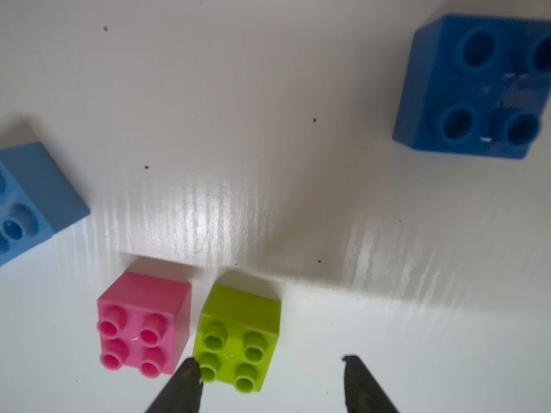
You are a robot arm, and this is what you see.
the pink brick located at x=144, y=322 / point x=295, y=280 distance	6.5 cm
depth order the lime brick located at x=238, y=339 vs point x=525, y=33 - farther	the lime brick located at x=238, y=339
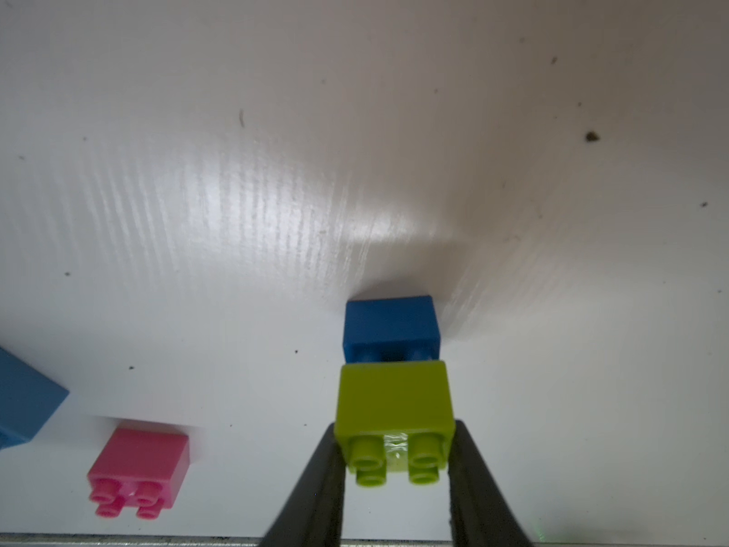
the small lime-green studded plastic brick located at x=392, y=402 / the short dark blue plastic brick located at x=391, y=326 distance	2.6 cm
depth order the small lime-green studded plastic brick located at x=392, y=402 vs point x=165, y=422 - farther	point x=165, y=422
